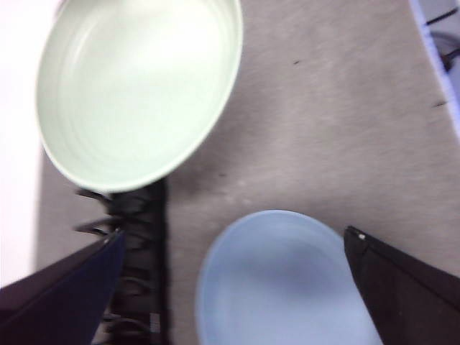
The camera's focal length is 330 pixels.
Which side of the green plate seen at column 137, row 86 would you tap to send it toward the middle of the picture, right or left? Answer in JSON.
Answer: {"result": "left"}
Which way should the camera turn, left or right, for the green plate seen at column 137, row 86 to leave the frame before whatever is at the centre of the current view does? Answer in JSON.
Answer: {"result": "right"}
